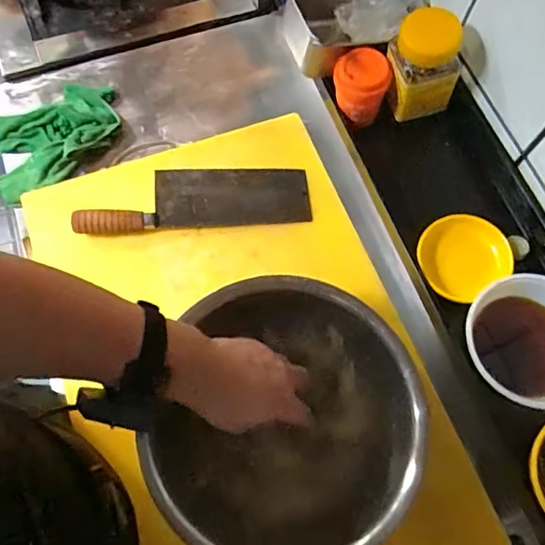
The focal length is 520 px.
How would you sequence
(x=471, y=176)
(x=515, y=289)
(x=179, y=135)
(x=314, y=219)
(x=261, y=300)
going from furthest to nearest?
(x=179, y=135) > (x=314, y=219) > (x=471, y=176) > (x=261, y=300) > (x=515, y=289)

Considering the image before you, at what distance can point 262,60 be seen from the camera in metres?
0.822

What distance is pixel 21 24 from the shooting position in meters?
0.768

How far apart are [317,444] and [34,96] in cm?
61.6

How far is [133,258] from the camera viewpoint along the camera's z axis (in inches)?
25.31

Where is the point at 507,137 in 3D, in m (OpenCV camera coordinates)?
(0.242, -0.139, 0.540)

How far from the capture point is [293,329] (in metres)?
0.574

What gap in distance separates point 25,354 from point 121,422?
0.099m

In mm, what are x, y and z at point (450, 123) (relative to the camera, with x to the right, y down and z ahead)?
(209, -175, 612)

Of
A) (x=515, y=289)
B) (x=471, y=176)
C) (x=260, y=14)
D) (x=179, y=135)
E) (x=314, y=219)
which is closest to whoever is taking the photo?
(x=515, y=289)

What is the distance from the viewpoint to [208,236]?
0.656 metres

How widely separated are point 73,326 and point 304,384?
22.6 centimetres

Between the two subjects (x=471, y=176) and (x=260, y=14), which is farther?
(x=260, y=14)

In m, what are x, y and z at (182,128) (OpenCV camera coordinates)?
(-0.131, -0.209, 0.754)

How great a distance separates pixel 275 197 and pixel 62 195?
0.275 metres

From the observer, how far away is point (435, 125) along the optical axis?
620 millimetres

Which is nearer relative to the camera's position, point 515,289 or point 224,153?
point 515,289

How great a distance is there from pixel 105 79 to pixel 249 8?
263mm

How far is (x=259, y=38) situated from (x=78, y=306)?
0.602 metres

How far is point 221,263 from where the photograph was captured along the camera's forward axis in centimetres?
64.5

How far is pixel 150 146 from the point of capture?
71.6 cm

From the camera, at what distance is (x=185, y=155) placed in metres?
0.688

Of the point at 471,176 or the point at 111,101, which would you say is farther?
the point at 111,101
